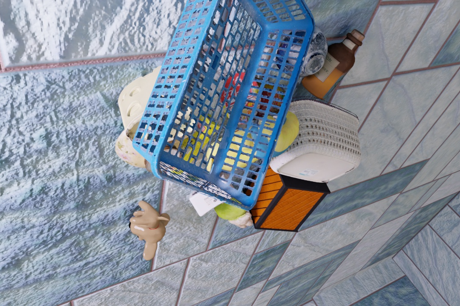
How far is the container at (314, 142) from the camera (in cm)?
92.5
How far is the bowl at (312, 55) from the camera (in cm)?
79.3
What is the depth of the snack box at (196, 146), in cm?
83.5
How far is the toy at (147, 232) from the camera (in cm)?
94.3
